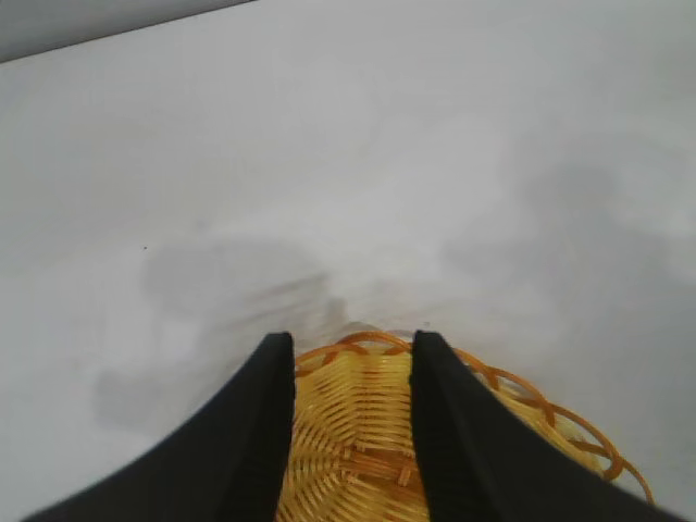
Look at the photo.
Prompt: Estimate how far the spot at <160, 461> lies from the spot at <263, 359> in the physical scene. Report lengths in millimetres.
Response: 33mm

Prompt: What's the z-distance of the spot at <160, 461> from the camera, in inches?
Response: 2.9in

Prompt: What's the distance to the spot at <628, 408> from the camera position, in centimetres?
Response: 28.2cm

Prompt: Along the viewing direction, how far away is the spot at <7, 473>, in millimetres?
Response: 277mm

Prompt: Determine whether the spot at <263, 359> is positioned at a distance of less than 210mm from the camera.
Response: Yes

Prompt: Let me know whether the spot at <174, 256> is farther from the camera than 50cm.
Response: No

